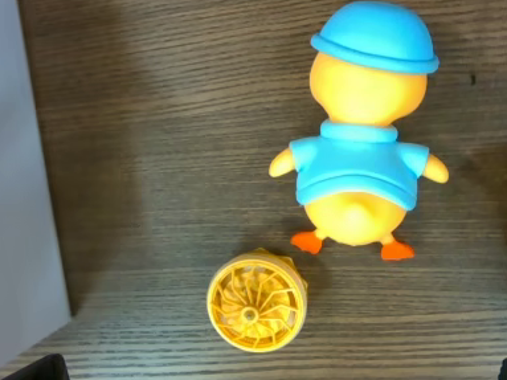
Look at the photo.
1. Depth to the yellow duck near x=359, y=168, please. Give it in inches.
The yellow duck near x=359, y=168 sits 7.0 inches from the camera.
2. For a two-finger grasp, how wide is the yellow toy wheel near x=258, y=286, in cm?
In reality, the yellow toy wheel near x=258, y=286 is 5.2 centimeters wide.
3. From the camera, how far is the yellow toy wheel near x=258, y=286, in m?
From the lens, the yellow toy wheel near x=258, y=286 is about 0.217 meters away.
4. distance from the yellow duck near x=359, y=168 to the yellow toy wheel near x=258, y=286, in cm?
In the real scene, the yellow duck near x=359, y=168 and the yellow toy wheel near x=258, y=286 are separated by 8.0 centimeters, point to point.
